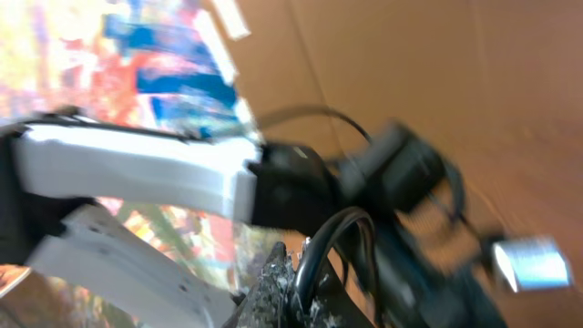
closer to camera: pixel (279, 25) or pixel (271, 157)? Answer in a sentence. Pixel (271, 157) sits closer.
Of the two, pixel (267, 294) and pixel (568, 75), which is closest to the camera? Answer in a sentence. Pixel (267, 294) is nearer the lens.
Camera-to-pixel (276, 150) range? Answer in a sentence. The camera is 25.7 cm from pixel (276, 150).
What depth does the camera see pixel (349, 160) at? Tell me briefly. Roughly 26.2 cm.
